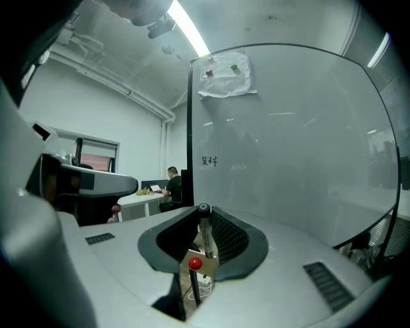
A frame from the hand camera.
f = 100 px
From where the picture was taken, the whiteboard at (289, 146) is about 20.7 centimeters away.
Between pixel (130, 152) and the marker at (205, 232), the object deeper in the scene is pixel (130, 152).
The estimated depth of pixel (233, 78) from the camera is 27.4 centimeters.
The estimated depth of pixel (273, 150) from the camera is 22.3 centimeters.
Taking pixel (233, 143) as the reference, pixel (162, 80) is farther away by 169.2 centimeters.
